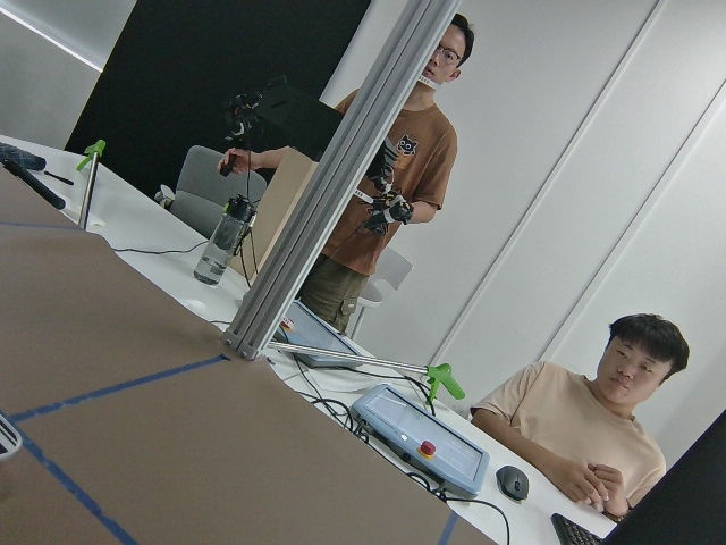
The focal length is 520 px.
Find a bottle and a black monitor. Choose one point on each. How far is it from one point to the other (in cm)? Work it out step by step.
Bottle: pixel (230, 229), depth ≈ 131.2 cm
Black monitor: pixel (678, 511), depth ≈ 74.3 cm
Difference across the image ≈ 89.9 cm
Depth difference = 131.2 − 74.3 = 56.9 cm
Total distance = √(difference across the image² + depth difference²) = √(89.9² + 56.9²) = 106.4 cm
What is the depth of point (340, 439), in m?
0.76
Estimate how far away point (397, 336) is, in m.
2.77
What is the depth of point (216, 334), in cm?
84.8
